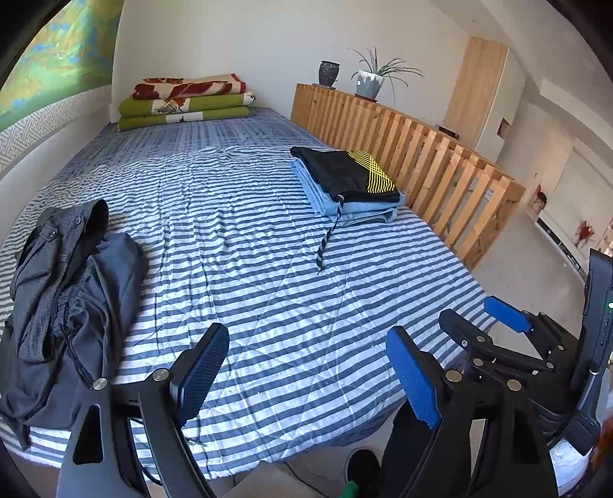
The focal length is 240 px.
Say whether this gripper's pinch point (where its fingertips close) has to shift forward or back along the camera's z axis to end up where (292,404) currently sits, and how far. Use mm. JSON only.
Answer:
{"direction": "forward", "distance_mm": 127}

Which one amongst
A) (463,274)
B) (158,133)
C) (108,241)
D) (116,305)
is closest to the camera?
(116,305)

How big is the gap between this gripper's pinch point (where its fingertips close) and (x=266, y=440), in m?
0.198

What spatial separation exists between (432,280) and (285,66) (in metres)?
1.874

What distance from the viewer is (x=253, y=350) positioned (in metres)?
0.301

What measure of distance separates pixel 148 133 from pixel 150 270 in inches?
41.12

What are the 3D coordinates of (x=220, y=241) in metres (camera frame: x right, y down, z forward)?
(-0.167, -0.041, 0.431)

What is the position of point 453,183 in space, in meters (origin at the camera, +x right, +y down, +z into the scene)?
(0.415, -0.229, 0.559)

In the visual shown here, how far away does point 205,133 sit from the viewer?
930 mm

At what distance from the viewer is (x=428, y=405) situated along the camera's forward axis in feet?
0.219

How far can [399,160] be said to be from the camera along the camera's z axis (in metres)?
0.709

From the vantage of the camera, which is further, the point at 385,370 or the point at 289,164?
the point at 289,164

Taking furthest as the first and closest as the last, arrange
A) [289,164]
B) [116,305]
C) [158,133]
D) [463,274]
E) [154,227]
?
1. [158,133]
2. [289,164]
3. [463,274]
4. [154,227]
5. [116,305]

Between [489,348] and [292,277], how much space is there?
1.078 ft

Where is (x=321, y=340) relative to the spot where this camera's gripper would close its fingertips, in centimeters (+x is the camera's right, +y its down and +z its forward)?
(2.0, 7.8, 20.2)

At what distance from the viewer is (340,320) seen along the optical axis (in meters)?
0.362

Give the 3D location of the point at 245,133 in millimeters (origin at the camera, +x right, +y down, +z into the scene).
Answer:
(-297, -619, 980)

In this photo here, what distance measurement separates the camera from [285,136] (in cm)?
102.0

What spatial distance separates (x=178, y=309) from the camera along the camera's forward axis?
0.318 m

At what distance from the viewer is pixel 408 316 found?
390mm

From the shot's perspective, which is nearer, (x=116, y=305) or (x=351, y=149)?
(x=116, y=305)

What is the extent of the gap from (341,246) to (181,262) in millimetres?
319

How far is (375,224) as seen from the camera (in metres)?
0.577

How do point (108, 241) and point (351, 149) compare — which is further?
point (351, 149)

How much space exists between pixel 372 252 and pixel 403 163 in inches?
16.32

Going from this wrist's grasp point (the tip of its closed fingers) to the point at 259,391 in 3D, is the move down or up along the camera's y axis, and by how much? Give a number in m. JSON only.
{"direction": "down", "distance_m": 0.126}
